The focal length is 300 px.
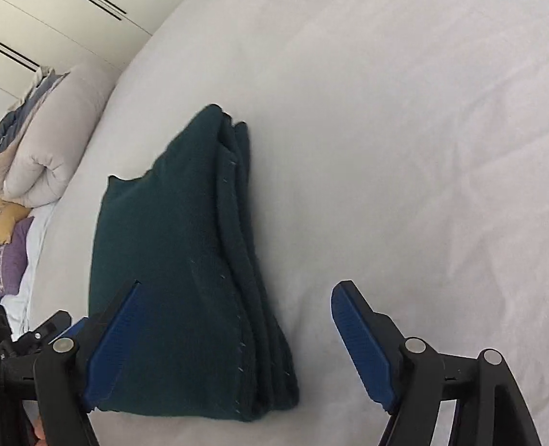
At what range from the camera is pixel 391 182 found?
0.550 feet

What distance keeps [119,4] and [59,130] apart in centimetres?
140.0

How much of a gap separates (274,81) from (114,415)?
1.378ft

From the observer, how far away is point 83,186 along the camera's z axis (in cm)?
73.1

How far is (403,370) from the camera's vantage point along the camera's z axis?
0.238 feet

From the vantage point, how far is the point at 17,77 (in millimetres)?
1640

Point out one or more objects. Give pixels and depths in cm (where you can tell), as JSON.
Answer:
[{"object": "rolled beige duvet", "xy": [44, 141], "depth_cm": 86.2}, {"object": "sweater", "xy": [179, 271]}, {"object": "purple cushion", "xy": [7, 267], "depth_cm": 95.5}, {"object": "white bed", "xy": [415, 137], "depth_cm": 16.5}]

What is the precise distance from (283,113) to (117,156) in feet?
1.537

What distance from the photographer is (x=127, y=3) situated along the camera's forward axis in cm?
152.8

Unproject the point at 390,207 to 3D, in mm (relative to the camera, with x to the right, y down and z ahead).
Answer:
(68, -8, 164)

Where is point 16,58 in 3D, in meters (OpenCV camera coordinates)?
(-2.147, -1.403, 1.494)

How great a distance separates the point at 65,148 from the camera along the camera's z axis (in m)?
0.930

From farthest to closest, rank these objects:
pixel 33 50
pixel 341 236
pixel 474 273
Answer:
pixel 33 50, pixel 341 236, pixel 474 273

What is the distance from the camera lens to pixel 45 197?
98.7 cm

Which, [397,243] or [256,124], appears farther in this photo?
[256,124]

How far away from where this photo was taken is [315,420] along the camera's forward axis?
5.61 inches

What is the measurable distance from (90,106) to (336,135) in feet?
4.250

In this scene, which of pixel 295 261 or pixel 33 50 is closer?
pixel 295 261
